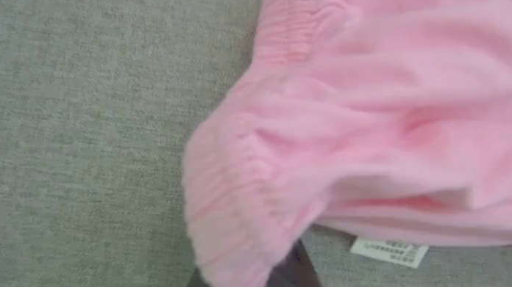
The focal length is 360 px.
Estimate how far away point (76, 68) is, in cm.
12.6
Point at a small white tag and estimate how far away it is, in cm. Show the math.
Location: (388, 253)
Opposite edges: (349, 248), (424, 257)
Size in the image = sqrt((424 - 349)^2 + (257 - 248)^2) = 76 px
True size: about 2.8 cm
Distance = focal length * true size / size in the image = 360 * 2.8 / 76 = 13.3 cm
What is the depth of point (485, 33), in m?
0.125
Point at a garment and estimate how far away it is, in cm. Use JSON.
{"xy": [469, 117], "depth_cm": 13.0}
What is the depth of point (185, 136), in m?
0.125
